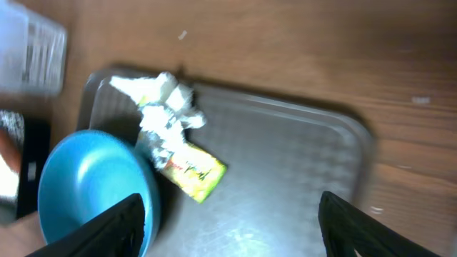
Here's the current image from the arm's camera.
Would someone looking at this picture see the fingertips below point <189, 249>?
No.

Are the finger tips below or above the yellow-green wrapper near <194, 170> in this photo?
The finger tips appear below the yellow-green wrapper near <194, 170> in the photo.

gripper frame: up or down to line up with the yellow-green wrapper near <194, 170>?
Shift down.

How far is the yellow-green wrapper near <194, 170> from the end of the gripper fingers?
Distance is 213 mm.

